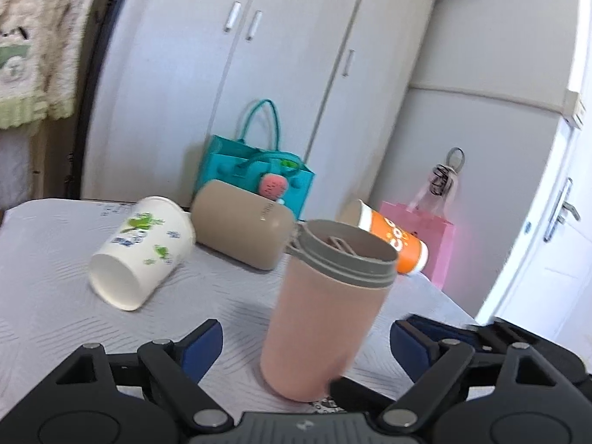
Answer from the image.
- Measured horizontally, which side edge of the photo is a longer distance from the orange cup at x=412, y=252: left or right?
a) left b) right
- a) left
- To spot the white leaf-print cup at x=156, y=238 near the beginning of an edge-to-edge sweep of the photo, should the sweep begin at the left or right edge?
a) left b) right
- a) left
- Quick one: tapping the white leaf-print cup at x=156, y=238 to move it farther from the beige tumbler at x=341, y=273. right or left side, as seen in the image?
a) left b) right
- b) right
- Is the sign of range_to(the beige tumbler) minus range_to(the orange cup at x=412, y=252) negative or positive?
a) positive b) negative
- b) negative
- Which side of the orange cup at x=412, y=252 do I nudge, left or right, so it ends up closer to the middle of the image?
a) right b) left
- a) right
